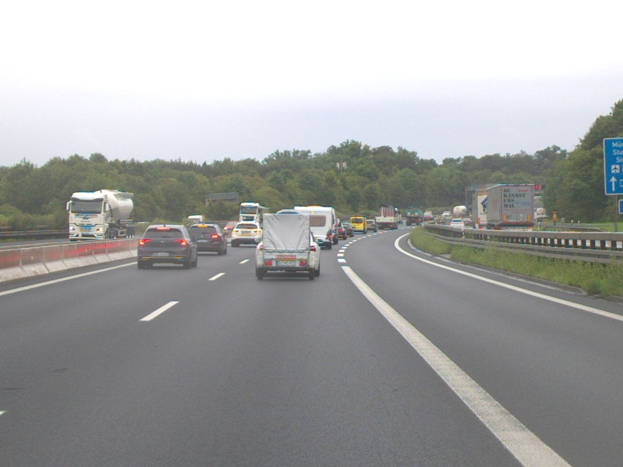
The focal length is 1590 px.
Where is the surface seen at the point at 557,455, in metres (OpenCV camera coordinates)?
(1.63, 1.46, 10.50)

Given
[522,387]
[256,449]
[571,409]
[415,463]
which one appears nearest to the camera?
[415,463]

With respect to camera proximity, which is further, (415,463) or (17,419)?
(17,419)

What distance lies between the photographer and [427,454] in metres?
10.6

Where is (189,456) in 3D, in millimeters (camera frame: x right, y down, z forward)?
(-791, 1436, 10314)

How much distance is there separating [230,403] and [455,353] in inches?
233

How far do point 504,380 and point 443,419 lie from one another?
3273 mm

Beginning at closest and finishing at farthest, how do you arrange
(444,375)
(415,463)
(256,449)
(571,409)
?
(415,463) < (256,449) < (571,409) < (444,375)

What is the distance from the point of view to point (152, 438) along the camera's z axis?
11211 millimetres

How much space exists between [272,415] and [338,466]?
258cm

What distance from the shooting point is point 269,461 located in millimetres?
10263

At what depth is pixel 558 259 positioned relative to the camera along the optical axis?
149 feet

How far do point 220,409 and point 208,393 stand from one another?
4.70 feet

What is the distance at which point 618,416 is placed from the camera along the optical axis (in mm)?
12883

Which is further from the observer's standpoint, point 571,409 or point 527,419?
point 571,409

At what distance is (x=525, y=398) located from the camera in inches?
556

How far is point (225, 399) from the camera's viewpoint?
45.5ft

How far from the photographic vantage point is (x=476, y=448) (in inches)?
414

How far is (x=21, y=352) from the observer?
18.6 meters

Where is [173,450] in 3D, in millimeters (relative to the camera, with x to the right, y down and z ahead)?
(-940, 1462, 10804)

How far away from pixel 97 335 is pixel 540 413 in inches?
381

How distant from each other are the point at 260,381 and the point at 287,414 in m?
2.57

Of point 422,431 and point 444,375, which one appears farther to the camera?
point 444,375
